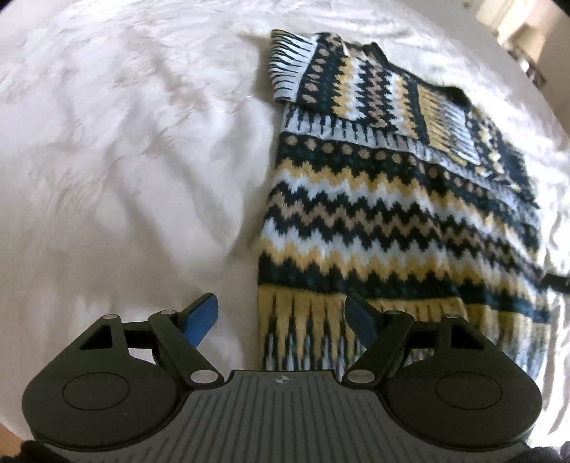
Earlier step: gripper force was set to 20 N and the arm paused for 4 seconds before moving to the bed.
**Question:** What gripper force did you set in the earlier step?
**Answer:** The gripper force was set to 20 N.

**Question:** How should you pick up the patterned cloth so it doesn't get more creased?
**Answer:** Pinch it gently near two corners and lift slowly, keeping the cloth taut between them.

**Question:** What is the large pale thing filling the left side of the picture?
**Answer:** It is a rumpled white sheet or bed covering.

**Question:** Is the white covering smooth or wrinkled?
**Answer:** The white covering is wrinkled.

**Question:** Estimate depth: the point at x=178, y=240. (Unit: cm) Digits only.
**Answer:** 17.1

